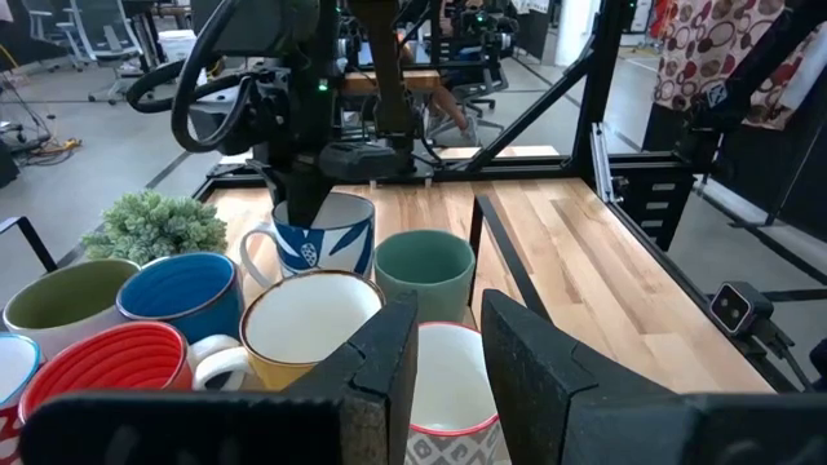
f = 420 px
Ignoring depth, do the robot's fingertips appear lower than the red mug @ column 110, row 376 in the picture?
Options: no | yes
no
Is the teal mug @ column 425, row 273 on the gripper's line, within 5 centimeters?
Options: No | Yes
No
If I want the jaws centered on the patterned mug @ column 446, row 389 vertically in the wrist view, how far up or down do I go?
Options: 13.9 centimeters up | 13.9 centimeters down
13.9 centimeters down
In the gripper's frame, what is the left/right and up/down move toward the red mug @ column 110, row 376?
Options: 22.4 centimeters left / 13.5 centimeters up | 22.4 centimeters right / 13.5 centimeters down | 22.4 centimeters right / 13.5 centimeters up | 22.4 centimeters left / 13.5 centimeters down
22.4 centimeters left / 13.5 centimeters down
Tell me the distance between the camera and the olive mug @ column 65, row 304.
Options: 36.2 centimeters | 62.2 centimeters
36.2 centimeters
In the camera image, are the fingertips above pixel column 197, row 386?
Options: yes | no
yes
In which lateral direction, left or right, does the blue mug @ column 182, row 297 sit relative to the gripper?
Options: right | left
left
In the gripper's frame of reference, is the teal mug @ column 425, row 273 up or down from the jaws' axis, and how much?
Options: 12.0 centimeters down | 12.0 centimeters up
12.0 centimeters down
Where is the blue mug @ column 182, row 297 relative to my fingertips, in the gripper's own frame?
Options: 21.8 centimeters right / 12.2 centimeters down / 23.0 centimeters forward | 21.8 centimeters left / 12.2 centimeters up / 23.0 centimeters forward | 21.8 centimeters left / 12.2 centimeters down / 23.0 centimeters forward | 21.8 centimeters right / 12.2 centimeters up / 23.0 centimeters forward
21.8 centimeters left / 12.2 centimeters down / 23.0 centimeters forward
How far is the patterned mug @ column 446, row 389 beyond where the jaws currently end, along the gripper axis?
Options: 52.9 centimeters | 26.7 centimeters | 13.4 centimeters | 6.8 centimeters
13.4 centimeters
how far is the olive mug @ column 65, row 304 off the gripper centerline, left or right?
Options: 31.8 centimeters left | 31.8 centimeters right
31.8 centimeters left
